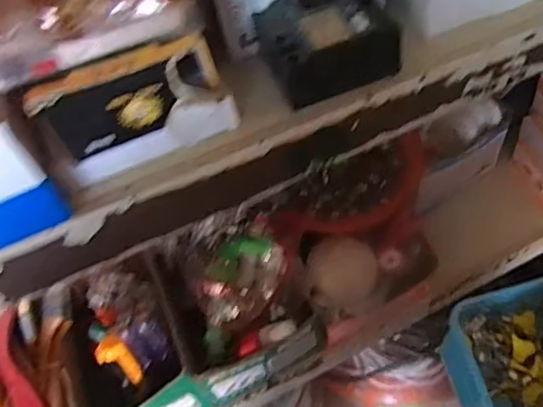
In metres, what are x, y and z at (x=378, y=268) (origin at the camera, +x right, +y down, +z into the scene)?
(0.126, 0.076, 0.635)

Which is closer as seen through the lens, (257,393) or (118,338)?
(118,338)

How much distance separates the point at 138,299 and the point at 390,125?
0.359m

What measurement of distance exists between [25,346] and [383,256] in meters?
0.395

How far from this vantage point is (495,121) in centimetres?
68.6

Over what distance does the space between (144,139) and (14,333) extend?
38.3cm

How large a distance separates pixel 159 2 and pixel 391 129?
0.193 m

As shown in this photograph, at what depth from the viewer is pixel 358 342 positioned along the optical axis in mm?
680

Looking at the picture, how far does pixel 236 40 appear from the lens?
36.2 cm

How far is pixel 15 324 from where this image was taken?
1.990 ft

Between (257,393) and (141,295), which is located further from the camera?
(257,393)

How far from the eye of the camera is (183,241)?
628 mm

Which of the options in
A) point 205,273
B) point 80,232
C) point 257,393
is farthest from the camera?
point 257,393

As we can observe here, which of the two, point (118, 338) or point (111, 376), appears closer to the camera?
point (118, 338)

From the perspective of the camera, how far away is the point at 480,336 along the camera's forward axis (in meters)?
0.533

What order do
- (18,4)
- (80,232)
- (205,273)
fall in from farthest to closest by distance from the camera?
1. (205,273)
2. (80,232)
3. (18,4)

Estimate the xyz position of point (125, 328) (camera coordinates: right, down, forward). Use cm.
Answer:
(-13.5, 11.7, 54.7)

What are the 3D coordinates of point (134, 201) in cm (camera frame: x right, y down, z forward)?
(-7.7, -0.2, 32.6)

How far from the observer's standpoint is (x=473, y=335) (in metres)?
0.532

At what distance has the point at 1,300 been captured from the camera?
0.341m

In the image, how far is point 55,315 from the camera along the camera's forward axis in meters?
0.624

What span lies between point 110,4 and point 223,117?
102 millimetres
